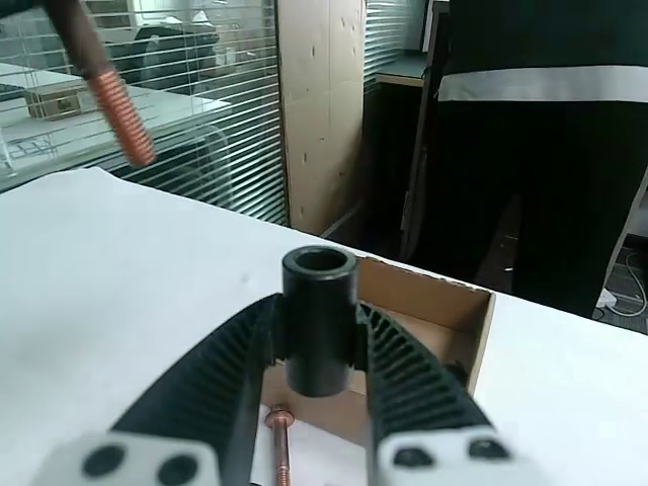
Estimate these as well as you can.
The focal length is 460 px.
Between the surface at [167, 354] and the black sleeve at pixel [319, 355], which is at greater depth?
the surface at [167, 354]
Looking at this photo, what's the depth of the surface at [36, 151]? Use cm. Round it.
79 centimeters
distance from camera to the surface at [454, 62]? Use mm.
851 millimeters
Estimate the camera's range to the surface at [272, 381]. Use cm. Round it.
34 centimeters
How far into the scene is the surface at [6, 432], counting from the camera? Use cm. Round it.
32 centimeters
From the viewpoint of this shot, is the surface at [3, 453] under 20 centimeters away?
no
